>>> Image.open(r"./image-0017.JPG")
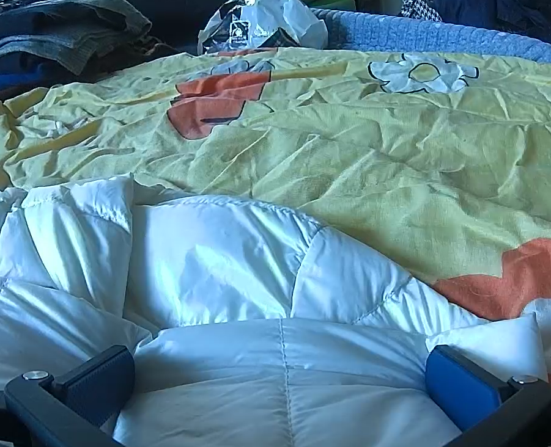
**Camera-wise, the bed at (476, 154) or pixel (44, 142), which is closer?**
The bed at (476, 154)

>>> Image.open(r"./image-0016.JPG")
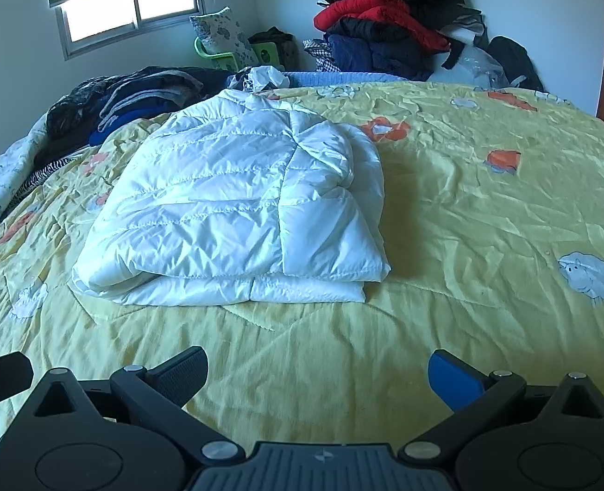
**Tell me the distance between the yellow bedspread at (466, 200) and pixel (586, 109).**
81.7 inches

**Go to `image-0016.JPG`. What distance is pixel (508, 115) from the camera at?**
22.5 inches

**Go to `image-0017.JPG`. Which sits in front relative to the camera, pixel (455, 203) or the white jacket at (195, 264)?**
The white jacket at (195, 264)

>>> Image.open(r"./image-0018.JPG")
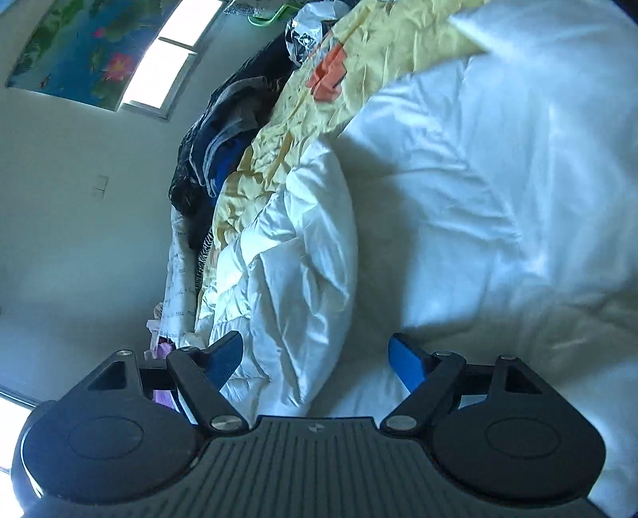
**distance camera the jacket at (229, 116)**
21.2 inches

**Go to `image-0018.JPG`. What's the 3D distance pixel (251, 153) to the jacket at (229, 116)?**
4.0 inches

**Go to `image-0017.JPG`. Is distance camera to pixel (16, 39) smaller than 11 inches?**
No

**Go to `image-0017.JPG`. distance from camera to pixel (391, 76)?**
14.9 inches

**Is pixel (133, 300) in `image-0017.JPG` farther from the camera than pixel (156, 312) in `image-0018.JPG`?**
No

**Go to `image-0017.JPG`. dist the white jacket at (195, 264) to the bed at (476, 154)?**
7.1 inches

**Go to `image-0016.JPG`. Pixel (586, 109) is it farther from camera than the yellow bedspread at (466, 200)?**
Yes

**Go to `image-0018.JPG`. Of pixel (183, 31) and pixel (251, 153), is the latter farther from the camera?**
No

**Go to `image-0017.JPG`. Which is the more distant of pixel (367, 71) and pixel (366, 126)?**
Pixel (367, 71)

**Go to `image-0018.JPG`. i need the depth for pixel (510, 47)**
4.1 inches

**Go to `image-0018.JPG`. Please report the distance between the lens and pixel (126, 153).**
62.5 inches

